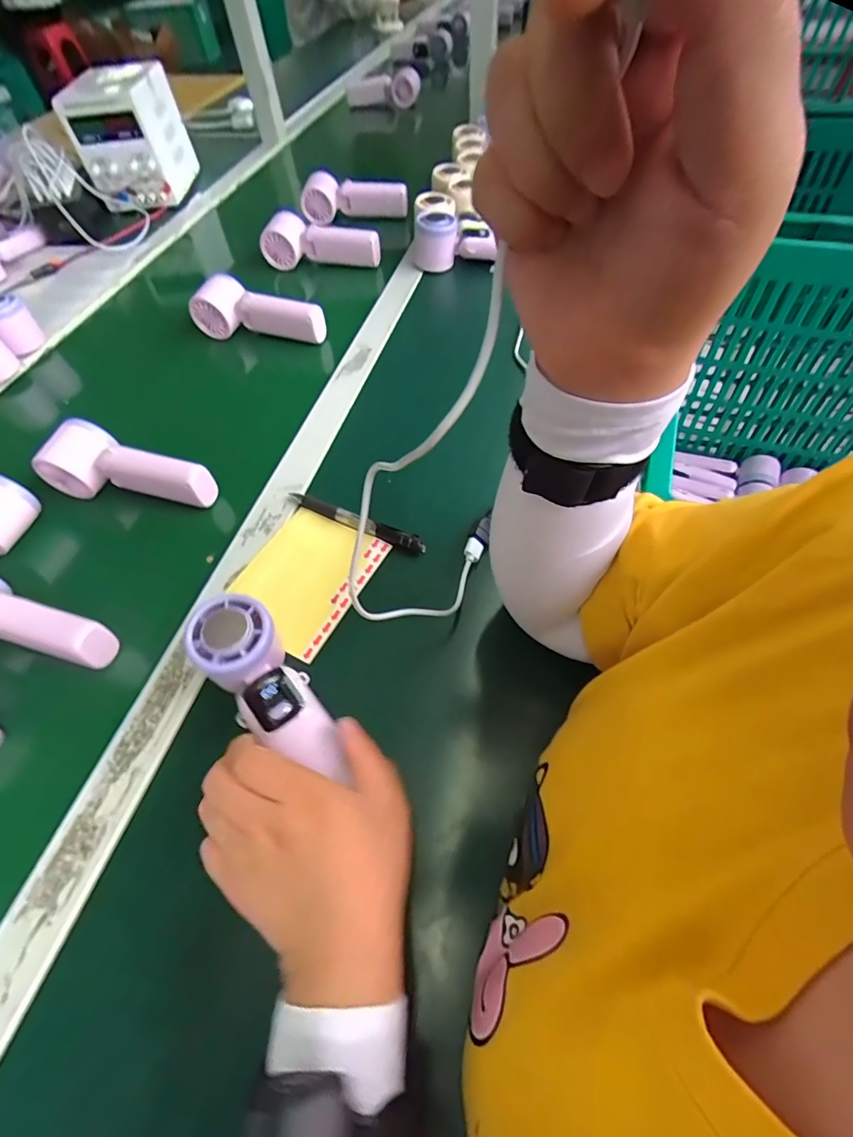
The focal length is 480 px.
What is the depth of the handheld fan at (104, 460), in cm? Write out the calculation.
Edge pixels: (43, 445), (209, 508)
True span across the line of sight ≈ 16.6 cm
Apparent span = √((209 − 43)² + (508 − 445)²) = 178 px
Distance = focal length × true span / apparent span = 480 × 16.6 / 178 = 44.8 cm
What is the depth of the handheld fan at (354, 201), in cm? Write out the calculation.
Edge pixels: (301, 197), (408, 197)
True span across the line of sight ≈ 17.5 cm
Apparent span = 408 − 301 = 107 px
Distance = focal length × true span / apparent span = 480 × 17.5 / 107 = 78.5 cm
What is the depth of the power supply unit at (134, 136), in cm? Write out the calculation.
Edge pixels: (101, 66), (154, 209)
True span across the line of sight ≈ 26.7 cm
Apparent span = √((154 − 101)² + (209 − 66)²) = 153 px
Distance = focal length × true span / apparent span = 480 × 26.7 / 153 = 83.8 cm
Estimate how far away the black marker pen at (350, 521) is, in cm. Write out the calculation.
Edge pixels: (294, 499), (425, 549)
True span across the line of sight ≈ 12.4 cm
Apparent span = √((425 − 294)² + (549 − 499)²) = 140 px
Distance = focal length × true span / apparent span = 480 × 12.4 / 140 = 42.5 cm
